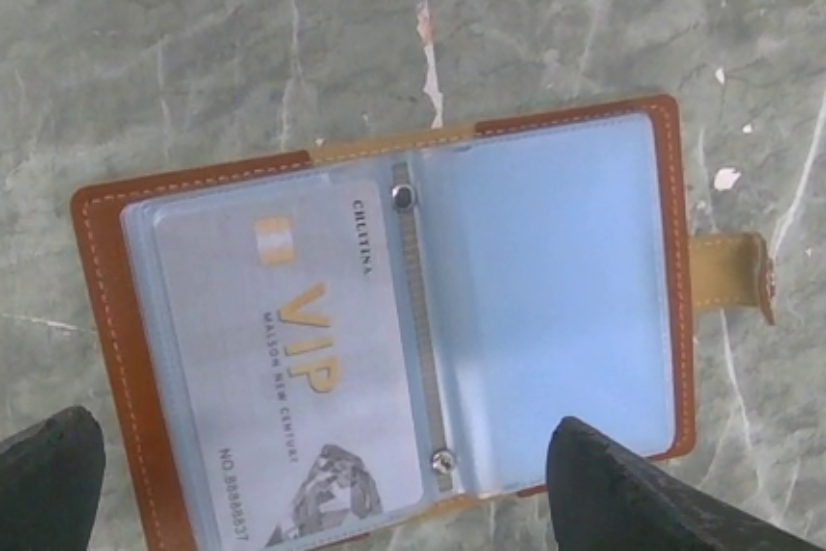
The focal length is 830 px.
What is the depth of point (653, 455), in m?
0.238
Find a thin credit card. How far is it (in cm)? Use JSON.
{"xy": [276, 257], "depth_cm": 19.8}
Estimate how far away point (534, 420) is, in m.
0.225
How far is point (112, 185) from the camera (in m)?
0.196
